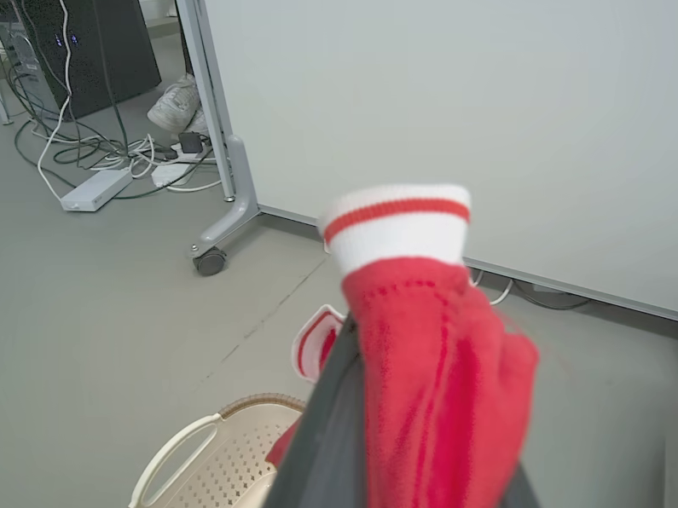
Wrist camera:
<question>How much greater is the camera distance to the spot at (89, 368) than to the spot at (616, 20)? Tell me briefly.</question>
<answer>My estimate is 12.0 inches.</answer>
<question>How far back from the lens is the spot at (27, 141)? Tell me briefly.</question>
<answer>Approximately 62.0 inches.</answer>
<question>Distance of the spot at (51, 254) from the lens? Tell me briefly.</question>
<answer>Roughly 40.7 inches from the viewpoint.</answer>
